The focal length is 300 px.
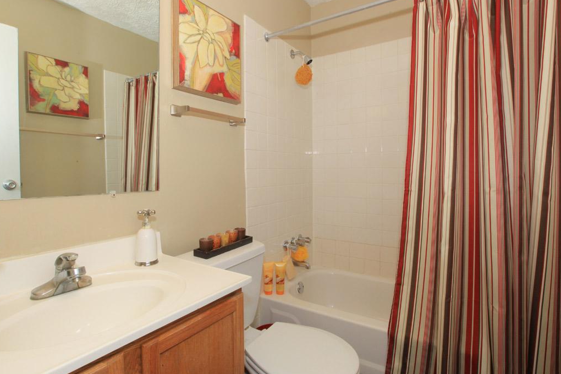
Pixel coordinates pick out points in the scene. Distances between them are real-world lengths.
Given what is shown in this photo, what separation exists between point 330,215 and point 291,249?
19.4 inches

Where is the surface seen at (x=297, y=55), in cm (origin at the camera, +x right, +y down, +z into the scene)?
(12, -99, 227)

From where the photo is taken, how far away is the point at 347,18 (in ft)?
7.63

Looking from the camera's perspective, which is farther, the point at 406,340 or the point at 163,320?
the point at 406,340

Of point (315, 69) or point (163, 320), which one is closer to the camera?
point (163, 320)

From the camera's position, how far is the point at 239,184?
1.73 m

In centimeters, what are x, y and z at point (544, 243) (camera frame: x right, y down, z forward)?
(107, 23, 128)

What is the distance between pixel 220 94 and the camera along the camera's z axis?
60.7 inches

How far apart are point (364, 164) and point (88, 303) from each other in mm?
1934

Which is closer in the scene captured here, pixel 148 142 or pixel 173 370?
pixel 173 370

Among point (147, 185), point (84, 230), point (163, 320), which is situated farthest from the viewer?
point (147, 185)

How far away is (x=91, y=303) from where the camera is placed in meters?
0.87

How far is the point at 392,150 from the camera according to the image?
7.20 feet

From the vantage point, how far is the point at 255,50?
183cm

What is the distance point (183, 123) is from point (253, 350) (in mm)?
1026

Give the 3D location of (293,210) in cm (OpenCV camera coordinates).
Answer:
(9, 17, 226)

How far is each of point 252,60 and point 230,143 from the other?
1.83 ft

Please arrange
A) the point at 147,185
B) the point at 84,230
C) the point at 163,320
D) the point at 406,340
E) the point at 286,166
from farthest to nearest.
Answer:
the point at 286,166 → the point at 406,340 → the point at 147,185 → the point at 84,230 → the point at 163,320

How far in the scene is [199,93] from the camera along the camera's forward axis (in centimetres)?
144

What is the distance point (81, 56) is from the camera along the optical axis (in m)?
1.01

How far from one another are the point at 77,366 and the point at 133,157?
79 cm

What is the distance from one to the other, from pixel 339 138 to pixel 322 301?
1237 millimetres

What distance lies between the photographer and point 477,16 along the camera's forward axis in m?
1.40
